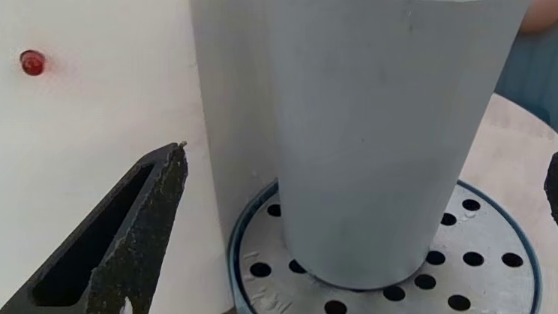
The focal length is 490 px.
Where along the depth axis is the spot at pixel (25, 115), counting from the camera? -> About 13.7 cm
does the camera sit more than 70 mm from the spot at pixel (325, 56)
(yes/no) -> Yes
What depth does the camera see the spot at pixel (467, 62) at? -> About 11.8 cm
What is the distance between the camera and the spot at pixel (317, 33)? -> About 11.7 cm
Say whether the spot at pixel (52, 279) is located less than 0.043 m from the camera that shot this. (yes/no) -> No
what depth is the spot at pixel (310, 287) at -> About 17.7 cm
